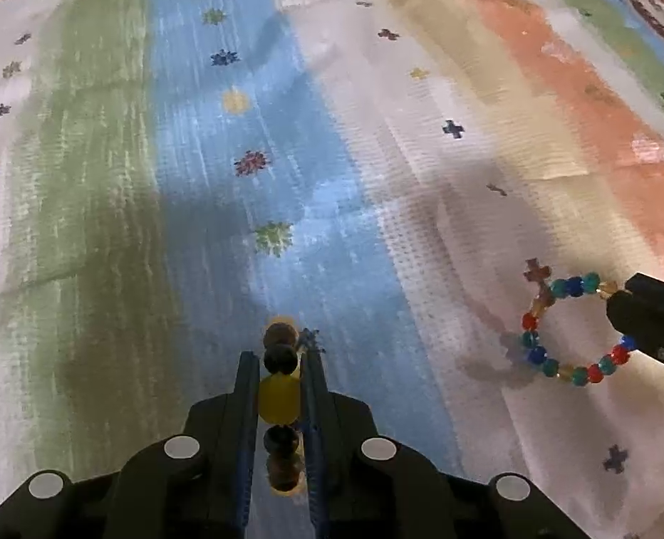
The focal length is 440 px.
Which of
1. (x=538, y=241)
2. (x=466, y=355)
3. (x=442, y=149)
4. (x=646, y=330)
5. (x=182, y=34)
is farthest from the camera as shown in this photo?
(x=182, y=34)

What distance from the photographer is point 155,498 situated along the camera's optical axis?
58mm

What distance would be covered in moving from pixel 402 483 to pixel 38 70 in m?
0.40

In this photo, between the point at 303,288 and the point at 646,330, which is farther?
the point at 303,288

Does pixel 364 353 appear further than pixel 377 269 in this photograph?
No

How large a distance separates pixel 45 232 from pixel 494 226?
266 mm

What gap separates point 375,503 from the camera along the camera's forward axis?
0.07m

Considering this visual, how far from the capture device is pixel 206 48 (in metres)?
0.30

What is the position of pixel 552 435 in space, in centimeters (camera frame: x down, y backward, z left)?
(8.4, -19.2, -11.4)

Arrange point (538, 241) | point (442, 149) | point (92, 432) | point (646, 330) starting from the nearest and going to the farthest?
point (646, 330) → point (92, 432) → point (538, 241) → point (442, 149)

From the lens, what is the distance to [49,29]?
31.2 cm

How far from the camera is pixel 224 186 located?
244 millimetres

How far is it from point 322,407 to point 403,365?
0.400ft

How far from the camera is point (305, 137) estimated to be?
0.27m

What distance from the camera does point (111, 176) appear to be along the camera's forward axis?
0.791ft

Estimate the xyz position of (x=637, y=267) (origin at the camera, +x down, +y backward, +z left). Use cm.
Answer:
(0.0, -24.1, -20.6)

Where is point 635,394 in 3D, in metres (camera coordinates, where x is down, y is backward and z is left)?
(0.071, -0.202, -0.178)

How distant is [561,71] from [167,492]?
1.411ft

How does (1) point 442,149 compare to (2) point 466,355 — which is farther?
(1) point 442,149

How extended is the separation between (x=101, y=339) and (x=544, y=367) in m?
0.23

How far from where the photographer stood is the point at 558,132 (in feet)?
0.96

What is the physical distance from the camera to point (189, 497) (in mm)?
64

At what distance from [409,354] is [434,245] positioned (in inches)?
2.48
